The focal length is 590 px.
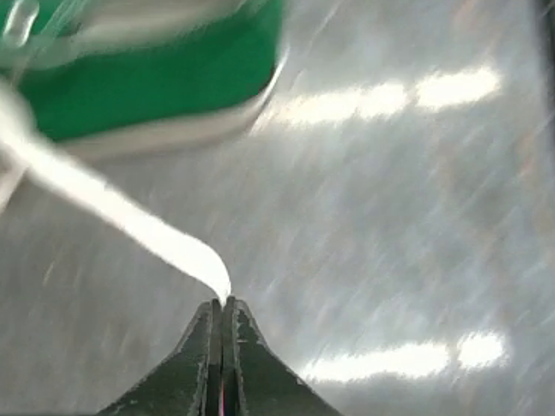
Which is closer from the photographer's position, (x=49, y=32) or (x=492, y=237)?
(x=49, y=32)

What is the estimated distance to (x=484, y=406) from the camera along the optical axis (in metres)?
0.290

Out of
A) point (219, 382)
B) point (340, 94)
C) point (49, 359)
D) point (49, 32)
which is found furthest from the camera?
point (340, 94)

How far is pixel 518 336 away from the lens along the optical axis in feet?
0.972

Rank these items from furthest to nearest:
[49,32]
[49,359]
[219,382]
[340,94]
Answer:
[340,94] > [49,359] > [49,32] > [219,382]

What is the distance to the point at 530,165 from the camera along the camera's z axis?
0.307m

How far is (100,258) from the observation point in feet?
0.892

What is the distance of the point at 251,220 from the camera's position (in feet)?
0.931

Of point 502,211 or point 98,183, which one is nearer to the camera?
point 98,183

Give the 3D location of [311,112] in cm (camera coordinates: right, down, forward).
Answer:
(1.6, -4.6, 29.4)

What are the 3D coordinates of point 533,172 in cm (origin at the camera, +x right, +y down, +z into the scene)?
(12.7, -1.7, 30.6)

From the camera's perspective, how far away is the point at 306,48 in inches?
11.70

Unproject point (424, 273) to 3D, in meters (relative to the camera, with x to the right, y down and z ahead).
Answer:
(0.071, 0.032, 0.293)

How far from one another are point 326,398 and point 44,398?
5.21 inches

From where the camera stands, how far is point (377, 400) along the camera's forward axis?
283mm

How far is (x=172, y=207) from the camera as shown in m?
0.279

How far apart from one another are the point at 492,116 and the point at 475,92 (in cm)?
1.5

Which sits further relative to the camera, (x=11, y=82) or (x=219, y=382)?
(x=11, y=82)

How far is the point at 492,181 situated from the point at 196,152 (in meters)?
0.147

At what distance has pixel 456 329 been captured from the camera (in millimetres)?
292

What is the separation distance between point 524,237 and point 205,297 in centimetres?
16.0

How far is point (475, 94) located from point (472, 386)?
14.5 centimetres

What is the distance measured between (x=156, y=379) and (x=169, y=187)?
0.634ft
